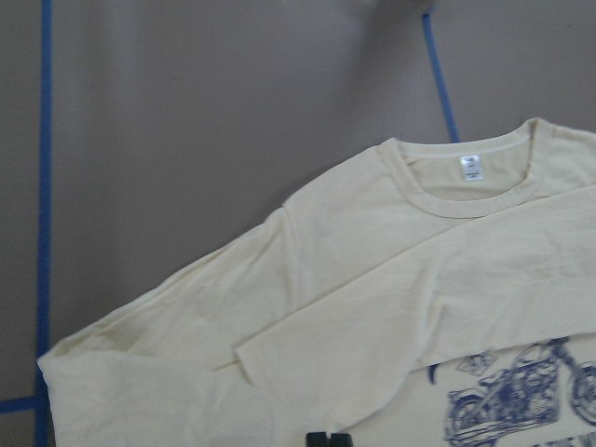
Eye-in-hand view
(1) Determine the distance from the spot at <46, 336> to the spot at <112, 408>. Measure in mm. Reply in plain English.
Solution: ~88 mm
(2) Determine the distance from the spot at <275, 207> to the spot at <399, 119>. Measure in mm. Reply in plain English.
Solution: ~163 mm
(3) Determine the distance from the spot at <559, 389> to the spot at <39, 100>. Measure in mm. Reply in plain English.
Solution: ~551 mm
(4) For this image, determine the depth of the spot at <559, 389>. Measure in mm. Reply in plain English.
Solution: That's 395 mm.
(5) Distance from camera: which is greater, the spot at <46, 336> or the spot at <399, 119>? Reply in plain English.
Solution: The spot at <399, 119> lies farther out.
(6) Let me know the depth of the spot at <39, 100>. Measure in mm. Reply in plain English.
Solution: Its depth is about 405 mm.
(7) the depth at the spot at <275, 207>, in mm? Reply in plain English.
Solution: Around 407 mm.
